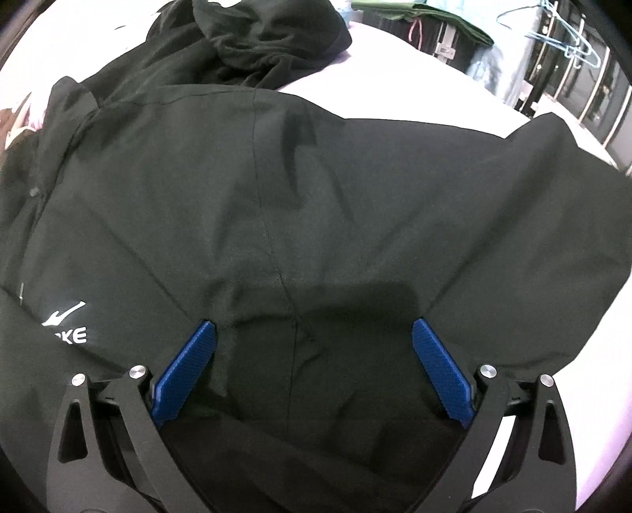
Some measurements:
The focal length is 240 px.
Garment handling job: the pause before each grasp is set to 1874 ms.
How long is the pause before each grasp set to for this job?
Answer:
1874 ms
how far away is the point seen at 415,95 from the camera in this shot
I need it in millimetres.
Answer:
By my estimate, the point seen at 415,95 is 226 mm from the camera.
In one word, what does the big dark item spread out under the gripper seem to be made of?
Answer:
Fabric
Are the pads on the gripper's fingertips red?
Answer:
No, they're blue.
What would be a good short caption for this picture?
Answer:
Gripper over a black hooded jacket
